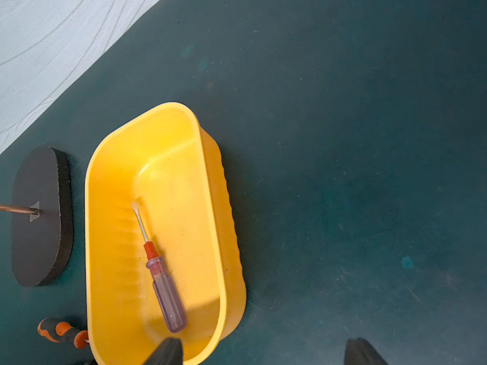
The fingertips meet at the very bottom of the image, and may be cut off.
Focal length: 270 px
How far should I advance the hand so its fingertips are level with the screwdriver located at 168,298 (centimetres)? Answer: The screwdriver located at 168,298 is 16.6 centimetres ahead.
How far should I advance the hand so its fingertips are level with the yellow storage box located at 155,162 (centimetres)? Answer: The yellow storage box located at 155,162 is 29.3 centimetres ahead.
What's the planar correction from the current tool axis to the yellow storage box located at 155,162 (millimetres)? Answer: Aligning the claw with the yellow storage box located at 155,162 in the tool frame takes 136 millimetres to the left and 29 millimetres down.
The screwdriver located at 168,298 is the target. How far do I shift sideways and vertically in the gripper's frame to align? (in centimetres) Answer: The sideways and vertical offset from the gripper's axis to the screwdriver located at 168,298 is 9.7 centimetres to the left and 13.9 centimetres down.
